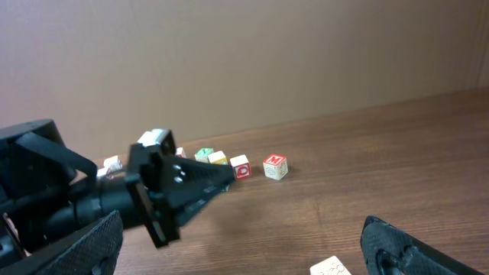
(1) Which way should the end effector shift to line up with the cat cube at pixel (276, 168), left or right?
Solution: For the cat cube at pixel (276, 168), it's right.
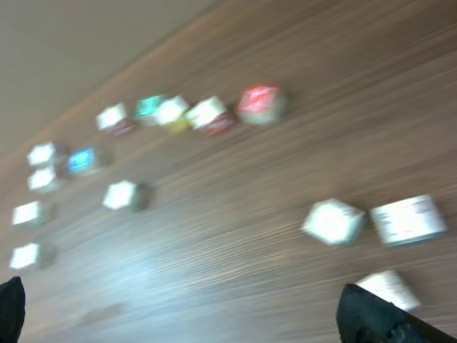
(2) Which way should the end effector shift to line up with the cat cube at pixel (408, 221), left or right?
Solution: For the cat cube at pixel (408, 221), it's right.
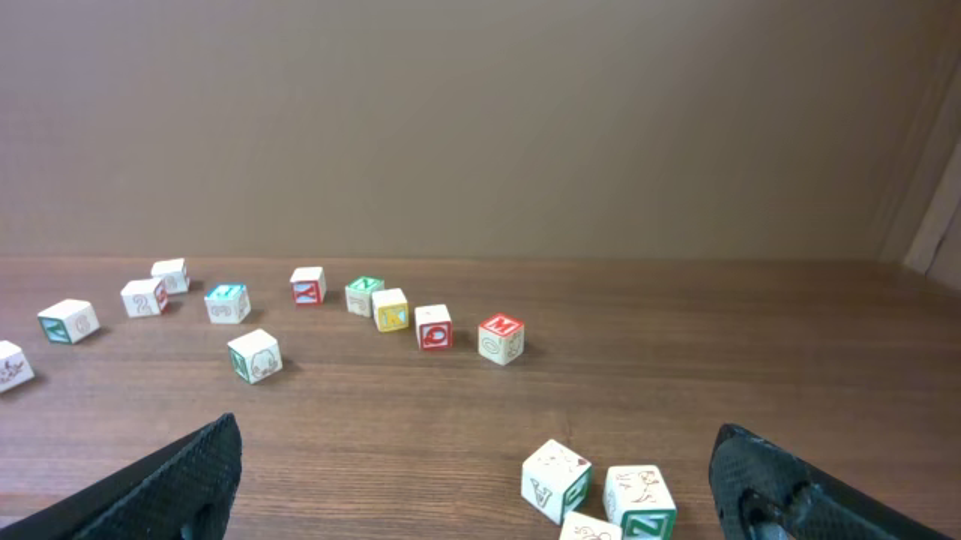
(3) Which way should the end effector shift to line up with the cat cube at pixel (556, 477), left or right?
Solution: For the cat cube at pixel (556, 477), it's right.
